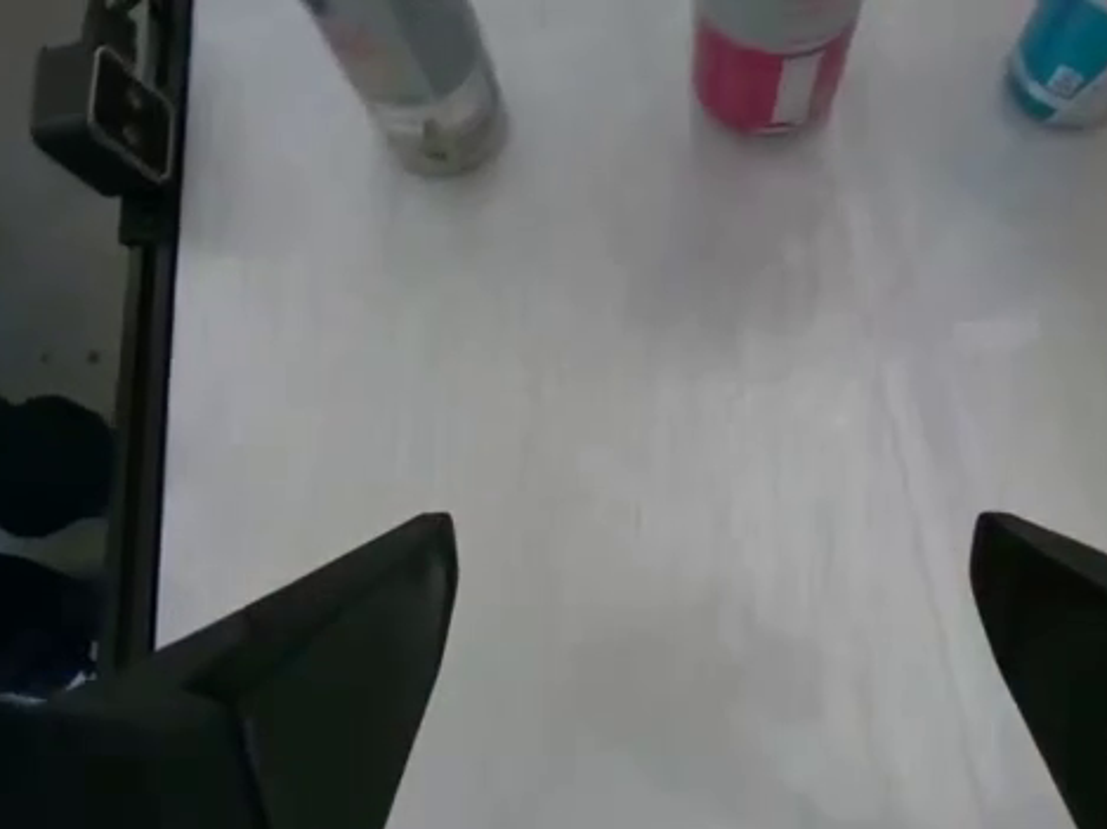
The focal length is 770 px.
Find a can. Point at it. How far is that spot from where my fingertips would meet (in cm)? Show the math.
Where the fingertips would meet: pixel (724, 554), depth ≈ 10.9 cm
Can: pixel (770, 43), depth ≈ 28.4 cm
Ahead = object depth − fingertip depth = 28.4 − 10.9 = 17.5 cm
Right of the fingertips ≈ 3.4 cm
Down from the fingertips ≈ -16.1 cm
Distance = √(ahead² + right² + down²) = √(17.5² + 3.4² + (-16.1)²) = 24.0 cm
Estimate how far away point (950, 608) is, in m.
0.28
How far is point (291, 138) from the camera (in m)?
0.35
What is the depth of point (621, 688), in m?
0.28
